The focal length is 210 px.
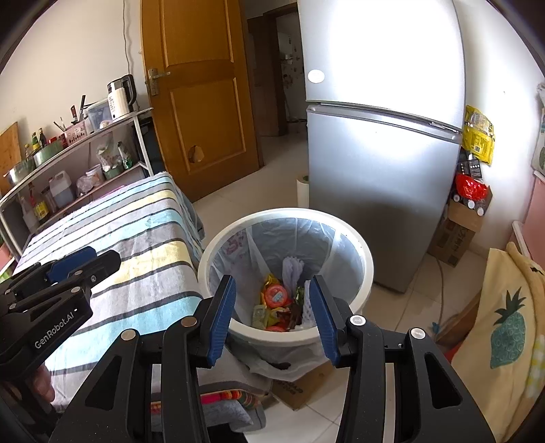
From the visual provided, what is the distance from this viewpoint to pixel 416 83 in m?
0.311

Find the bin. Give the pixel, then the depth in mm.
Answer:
[366, 262], 256 mm

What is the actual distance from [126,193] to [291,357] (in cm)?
52.0

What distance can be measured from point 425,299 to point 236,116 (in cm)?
160.8

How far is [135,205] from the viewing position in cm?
37.6

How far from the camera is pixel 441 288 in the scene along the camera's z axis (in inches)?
25.74

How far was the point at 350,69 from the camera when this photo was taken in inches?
16.17

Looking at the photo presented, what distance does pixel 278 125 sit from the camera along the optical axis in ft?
8.892

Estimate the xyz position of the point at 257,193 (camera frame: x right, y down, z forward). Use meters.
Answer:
(-0.094, -0.251, 1.435)

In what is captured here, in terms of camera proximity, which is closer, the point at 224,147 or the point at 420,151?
the point at 420,151

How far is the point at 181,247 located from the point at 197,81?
130.1cm

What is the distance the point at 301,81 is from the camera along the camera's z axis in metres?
2.794

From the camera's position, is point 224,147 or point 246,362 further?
point 224,147

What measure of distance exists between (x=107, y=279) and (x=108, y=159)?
4.031 ft

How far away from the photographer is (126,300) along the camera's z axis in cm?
18.6

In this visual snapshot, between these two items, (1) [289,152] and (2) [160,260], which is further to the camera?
(1) [289,152]

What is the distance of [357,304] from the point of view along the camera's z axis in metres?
0.209

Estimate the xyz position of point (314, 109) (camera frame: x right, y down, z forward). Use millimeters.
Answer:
(135, -377, 574)
